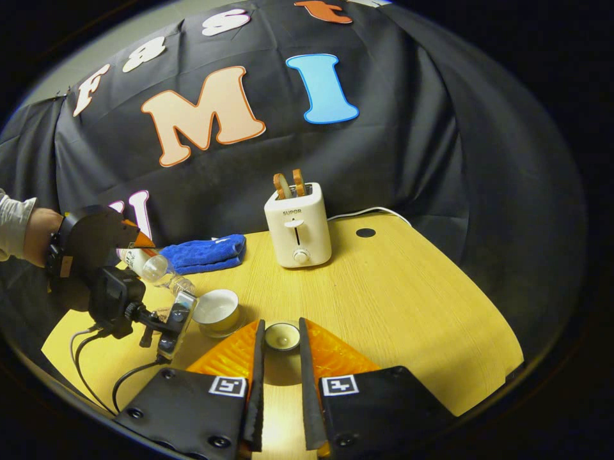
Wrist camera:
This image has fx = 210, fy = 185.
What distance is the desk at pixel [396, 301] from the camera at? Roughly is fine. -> roughly 30 centimetres
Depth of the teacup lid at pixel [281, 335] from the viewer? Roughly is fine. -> roughly 13 centimetres
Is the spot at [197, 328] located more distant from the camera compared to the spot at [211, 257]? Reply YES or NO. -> NO
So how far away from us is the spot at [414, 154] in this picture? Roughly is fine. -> roughly 54 centimetres
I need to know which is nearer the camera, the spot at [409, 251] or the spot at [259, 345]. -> the spot at [259, 345]
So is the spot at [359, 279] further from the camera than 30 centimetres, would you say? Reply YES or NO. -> YES
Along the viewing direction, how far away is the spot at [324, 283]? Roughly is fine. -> roughly 39 centimetres
